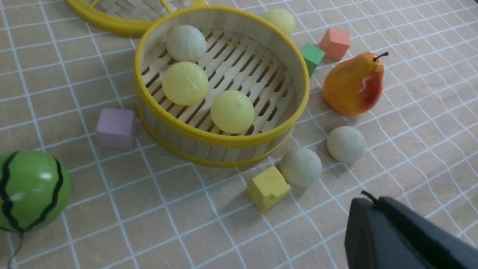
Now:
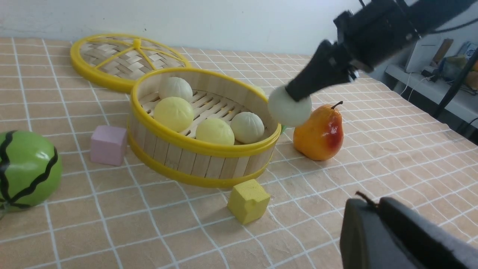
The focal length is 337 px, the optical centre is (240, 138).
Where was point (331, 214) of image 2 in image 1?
[354, 191]
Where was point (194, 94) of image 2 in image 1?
[208, 38]
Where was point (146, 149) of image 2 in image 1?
[157, 131]
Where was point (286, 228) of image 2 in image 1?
[306, 213]
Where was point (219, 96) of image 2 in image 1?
[238, 35]
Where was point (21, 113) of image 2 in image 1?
[18, 86]
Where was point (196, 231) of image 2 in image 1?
[214, 225]
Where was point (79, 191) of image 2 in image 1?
[93, 190]
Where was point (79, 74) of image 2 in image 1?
[74, 14]
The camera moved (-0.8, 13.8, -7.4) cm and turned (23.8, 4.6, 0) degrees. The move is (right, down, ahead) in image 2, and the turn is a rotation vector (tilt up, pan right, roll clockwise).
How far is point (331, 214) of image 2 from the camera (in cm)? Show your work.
Same point in image 1: (354, 191)
Lens distortion: small
Corrected for the turn = (354, 191) rotated by (-23.8, -4.6, 0) degrees = (341, 351)
Disparity in y = 351 − 214 = 137 px
Pixels from centre = 351 − 138 = 213 px
Depth = (focal length × move down − pixels from centre × move ahead) / disparity = (337 × 13.8 − 213 × (-7.4)) / 137 = (4650.6 − (-1576.2)) / 137 = 6226.8 / 137 = 45.5 cm
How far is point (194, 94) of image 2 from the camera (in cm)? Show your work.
Same point in image 1: (208, 38)
Lens distortion: small
Corrected for the turn = (208, 38) rotated by (-23.8, -4.6, 0) degrees = (182, 181)
Disparity in y = 181 − 94 = 87 px
Pixels from centre = 181 − 138 = 43 px
Depth = (focal length × move down − pixels from centre × move ahead) / disparity = (337 × 13.8 − 43 × (-7.4)) / 87 = (4650.6 − (-318.2)) / 87 = 4968.8 / 87 = 57.1 cm
